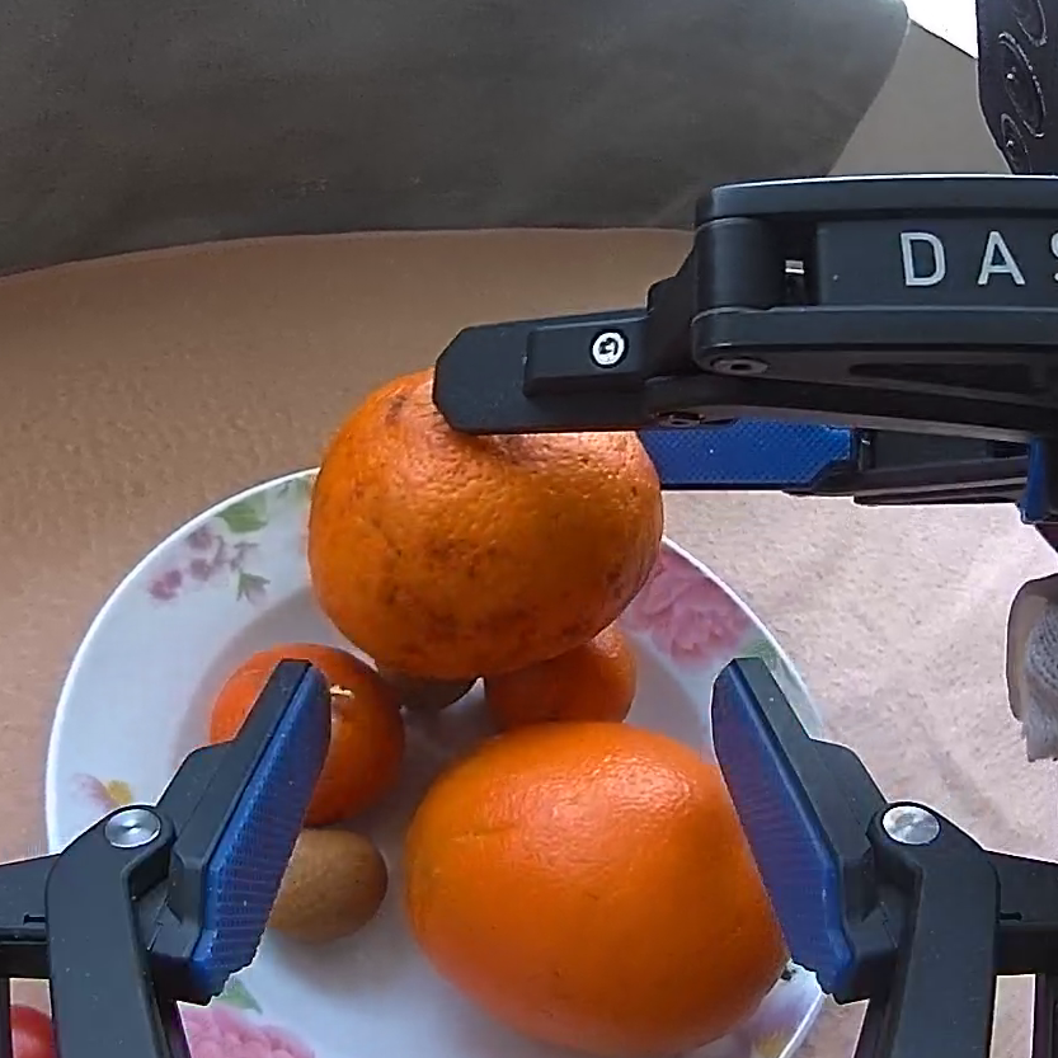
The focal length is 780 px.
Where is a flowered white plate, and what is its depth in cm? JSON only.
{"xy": [131, 643], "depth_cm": 15.1}
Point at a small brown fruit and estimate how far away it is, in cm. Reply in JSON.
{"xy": [328, 903], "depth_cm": 13.0}
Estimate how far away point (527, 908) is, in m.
0.111
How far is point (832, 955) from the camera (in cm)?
6.4
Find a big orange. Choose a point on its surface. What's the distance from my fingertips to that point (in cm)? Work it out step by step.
Where the fingertips would meet: at (521, 674), depth: about 13.1 cm
Big orange: at (480, 535), depth: about 13.5 cm
Forward = object depth - fingertip depth = 13.5 - 13.1 = 0.4 cm
Right of the fingertips: about -0.7 cm
Down from the fingertips: about -2.4 cm
Straight-line distance = sqrt(forward^2 + right^2 + down^2) = sqrt(0.4^2 + (-0.7)^2 + (-2.4)^2) = 2.5 cm
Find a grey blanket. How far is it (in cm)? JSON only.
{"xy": [93, 8], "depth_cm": 17.4}
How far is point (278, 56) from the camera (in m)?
0.225
